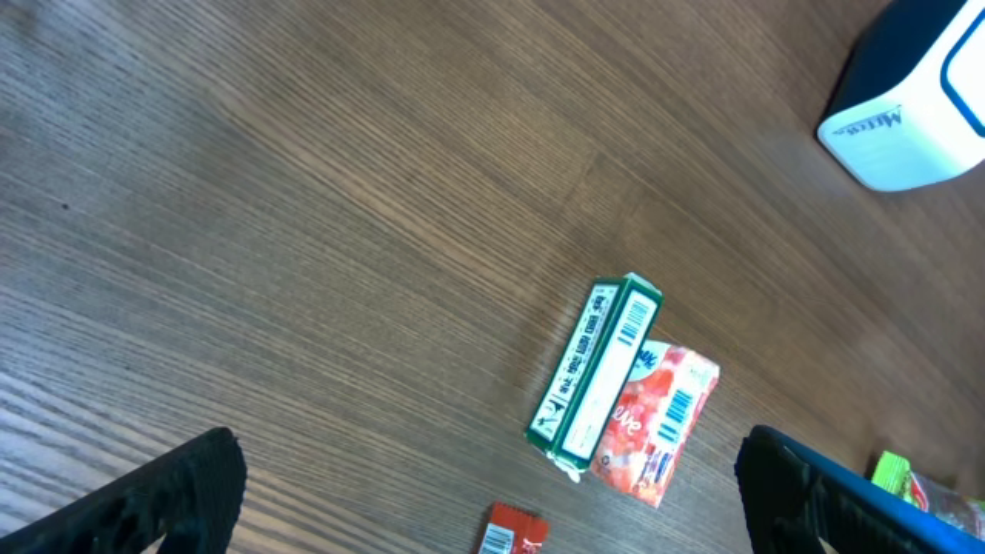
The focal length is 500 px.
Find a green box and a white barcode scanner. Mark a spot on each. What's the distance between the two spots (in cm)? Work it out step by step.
Green box: at (624, 300), depth ~ 24.4 cm
White barcode scanner: at (901, 131), depth ~ 30.8 cm
Gap across the image ~ 21.7 cm
Depth gap = 30.8 - 24.4 = 6.4 cm
Straight-line distance = sqrt(gap across the image**2 + depth gap**2) = sqrt(21.7**2 + 6.4**2) = 22.6 cm
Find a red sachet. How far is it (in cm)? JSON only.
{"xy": [508, 528], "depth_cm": 25.6}
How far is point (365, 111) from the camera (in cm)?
22.9
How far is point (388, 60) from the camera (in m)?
0.233
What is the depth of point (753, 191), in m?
0.323
